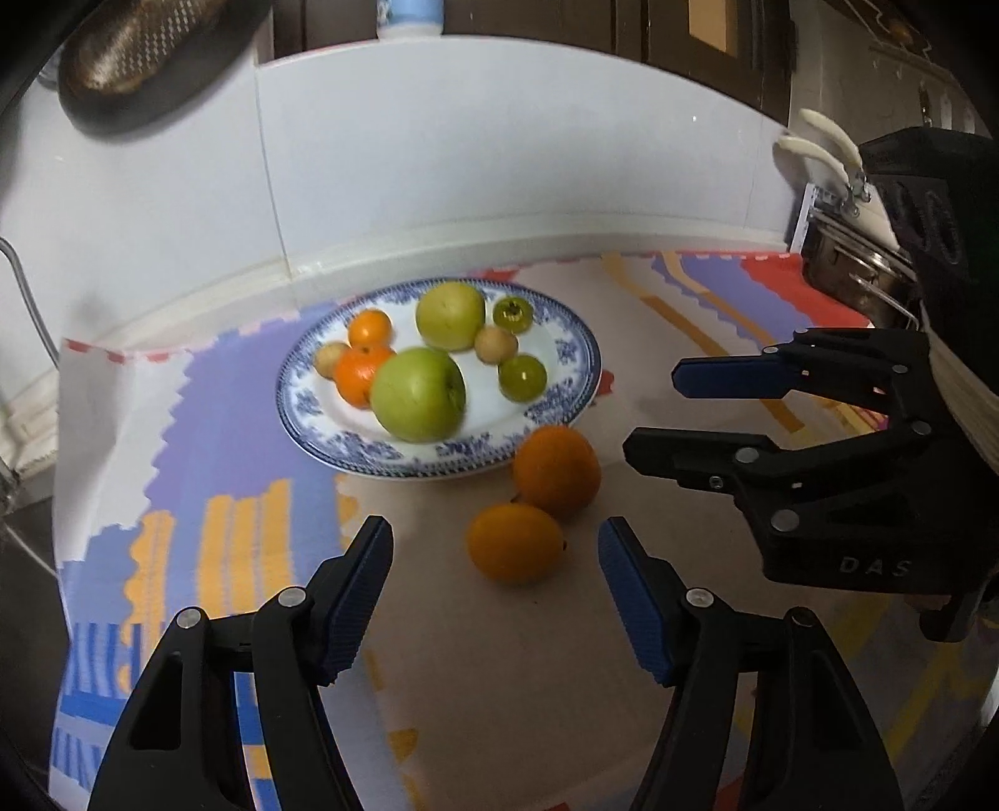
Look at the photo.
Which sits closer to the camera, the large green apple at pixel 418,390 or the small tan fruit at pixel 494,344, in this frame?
The large green apple
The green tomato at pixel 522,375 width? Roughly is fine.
1 inch
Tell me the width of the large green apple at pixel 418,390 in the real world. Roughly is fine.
2 inches
